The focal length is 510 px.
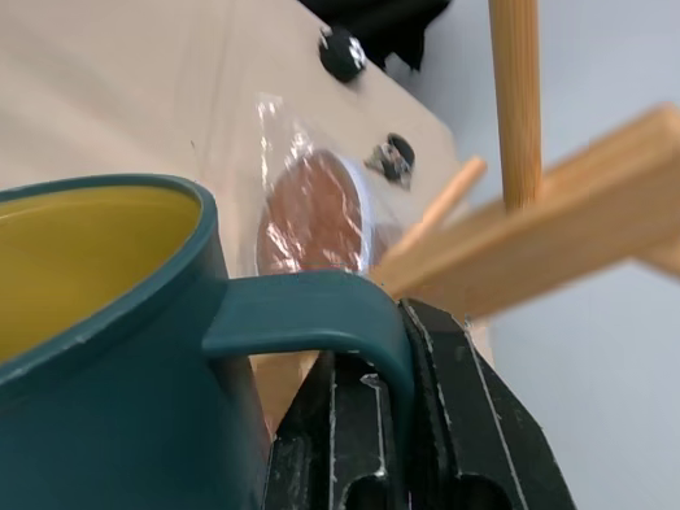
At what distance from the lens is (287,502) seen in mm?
60

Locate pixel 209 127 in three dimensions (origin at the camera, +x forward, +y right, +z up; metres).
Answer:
(0.417, -0.106, 0.104)

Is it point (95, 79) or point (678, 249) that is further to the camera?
point (95, 79)

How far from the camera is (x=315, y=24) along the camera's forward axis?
2.065 feet

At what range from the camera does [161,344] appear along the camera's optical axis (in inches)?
2.61

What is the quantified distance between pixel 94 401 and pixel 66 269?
5.7 cm

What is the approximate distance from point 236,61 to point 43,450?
1.560ft

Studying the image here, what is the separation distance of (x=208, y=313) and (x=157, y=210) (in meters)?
0.04

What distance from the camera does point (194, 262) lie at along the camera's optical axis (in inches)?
2.78

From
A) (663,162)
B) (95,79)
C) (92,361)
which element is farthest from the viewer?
(95,79)

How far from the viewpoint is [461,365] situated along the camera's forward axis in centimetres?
7.3

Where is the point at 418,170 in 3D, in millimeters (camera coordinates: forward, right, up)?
(623, 95, 102)

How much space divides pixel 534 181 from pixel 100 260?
0.10m

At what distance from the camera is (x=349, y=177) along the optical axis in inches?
14.02

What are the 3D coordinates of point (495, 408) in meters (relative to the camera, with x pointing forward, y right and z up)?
(0.066, 0.020, -0.020)

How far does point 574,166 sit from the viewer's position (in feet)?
0.36

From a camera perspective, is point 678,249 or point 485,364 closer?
point 485,364

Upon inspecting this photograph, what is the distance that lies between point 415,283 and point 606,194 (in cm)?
5.2

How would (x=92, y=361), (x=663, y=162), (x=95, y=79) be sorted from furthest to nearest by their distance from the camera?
(x=95, y=79) > (x=663, y=162) > (x=92, y=361)

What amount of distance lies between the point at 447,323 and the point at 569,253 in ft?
0.15

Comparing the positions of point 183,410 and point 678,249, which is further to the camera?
point 678,249

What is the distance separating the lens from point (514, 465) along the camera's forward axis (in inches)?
2.36

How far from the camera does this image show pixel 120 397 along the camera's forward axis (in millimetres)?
63
